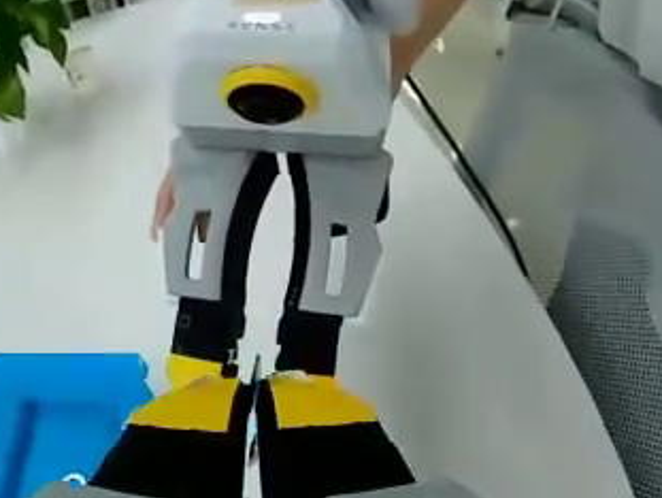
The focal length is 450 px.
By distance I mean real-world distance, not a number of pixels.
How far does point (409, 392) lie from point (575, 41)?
302 millimetres

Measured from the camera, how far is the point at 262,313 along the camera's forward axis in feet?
1.056

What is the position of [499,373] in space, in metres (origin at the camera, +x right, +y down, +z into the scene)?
(0.110, 0.082, 0.270)

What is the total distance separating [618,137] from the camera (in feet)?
0.975

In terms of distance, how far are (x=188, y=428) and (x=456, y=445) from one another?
0.199 meters

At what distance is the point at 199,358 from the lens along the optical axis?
15.4 centimetres

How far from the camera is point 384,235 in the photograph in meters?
0.376

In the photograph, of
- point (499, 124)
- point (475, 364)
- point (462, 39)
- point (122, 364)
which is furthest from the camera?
point (462, 39)

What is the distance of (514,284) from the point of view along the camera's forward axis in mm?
323

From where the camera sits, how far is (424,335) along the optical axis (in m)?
0.299

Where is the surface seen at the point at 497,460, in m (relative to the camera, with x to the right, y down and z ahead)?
(0.099, 0.123, 0.226)

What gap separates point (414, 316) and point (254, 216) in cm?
17.4

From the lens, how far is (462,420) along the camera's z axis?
0.819 ft

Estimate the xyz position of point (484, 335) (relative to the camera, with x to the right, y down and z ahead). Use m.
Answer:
(0.106, 0.061, 0.293)

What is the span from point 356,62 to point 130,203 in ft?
1.237

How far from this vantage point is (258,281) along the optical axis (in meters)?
0.346

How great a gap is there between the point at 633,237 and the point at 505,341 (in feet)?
0.433

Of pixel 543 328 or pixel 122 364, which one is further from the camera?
pixel 543 328

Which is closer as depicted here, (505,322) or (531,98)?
(505,322)

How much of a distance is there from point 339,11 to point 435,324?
234 millimetres

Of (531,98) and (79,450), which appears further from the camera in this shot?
(531,98)

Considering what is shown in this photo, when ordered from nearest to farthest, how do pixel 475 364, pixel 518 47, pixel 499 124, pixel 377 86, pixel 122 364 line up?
pixel 377 86 → pixel 122 364 → pixel 475 364 → pixel 518 47 → pixel 499 124

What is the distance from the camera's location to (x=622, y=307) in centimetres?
27.7
